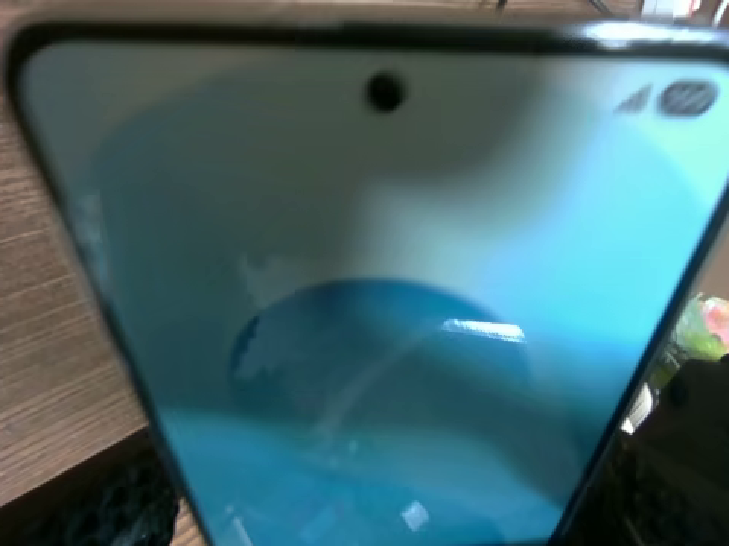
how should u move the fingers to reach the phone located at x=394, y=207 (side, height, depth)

Right: 0.1 cm, up: 5.6 cm, back: 2.2 cm.

